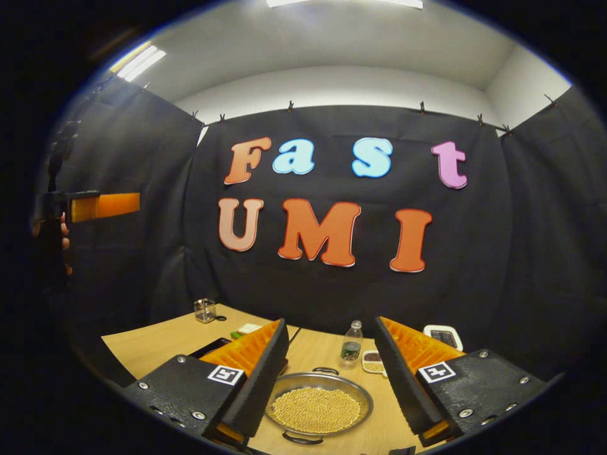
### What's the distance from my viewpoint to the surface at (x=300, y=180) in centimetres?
Looks like 84.8 cm.

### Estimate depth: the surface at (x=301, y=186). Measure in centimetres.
The depth is 84.6 cm.

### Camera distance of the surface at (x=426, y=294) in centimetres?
Estimated at 66.4 cm.

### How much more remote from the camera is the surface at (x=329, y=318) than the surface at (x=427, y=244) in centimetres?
The gap is 13.0 cm.

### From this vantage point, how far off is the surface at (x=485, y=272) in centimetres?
Close to 57.2 cm.

